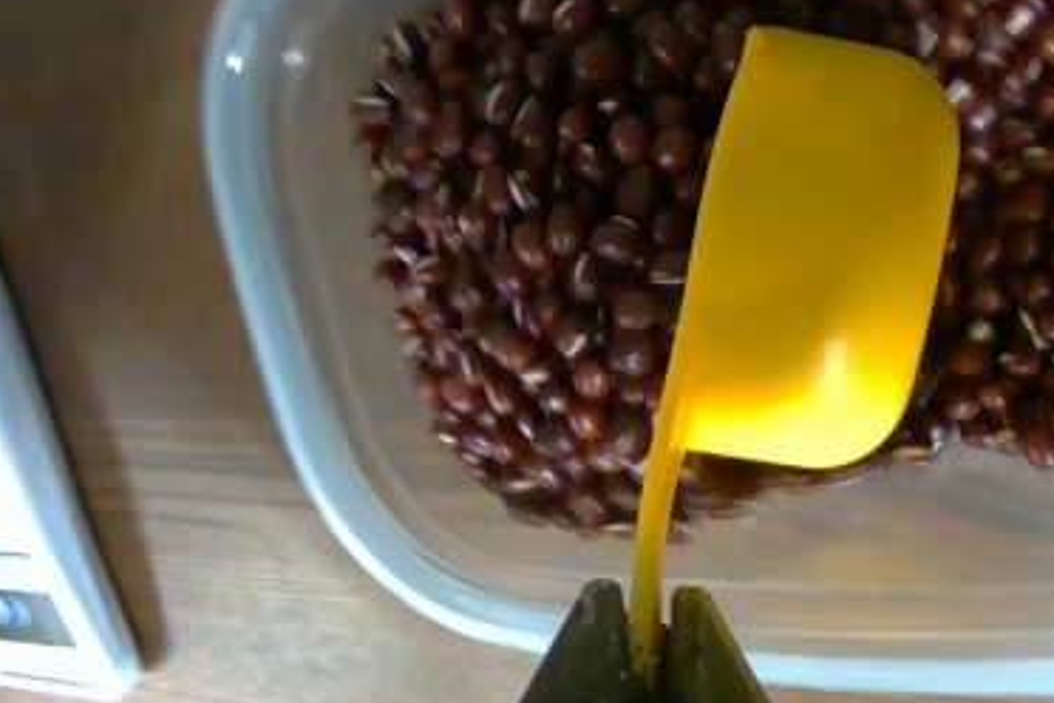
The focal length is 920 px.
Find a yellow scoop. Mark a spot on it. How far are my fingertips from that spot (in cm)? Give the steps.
Where the fingertips would meet: at (655, 631), depth ≈ 9.5 cm
Yellow scoop: at (831, 165), depth ≈ 11.1 cm
Forward = object depth - fingertip depth = 11.1 - 9.5 = 1.6 cm
Right of the fingertips ≈ 2.1 cm
Down from the fingertips ≈ -5.0 cm
Straight-line distance = √(forward² + right² + down²) = √(1.6² + 2.1² + (-5.0)²) = 5.7 cm
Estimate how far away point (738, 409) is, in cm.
11.0
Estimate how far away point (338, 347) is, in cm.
15.4
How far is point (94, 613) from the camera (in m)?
0.311
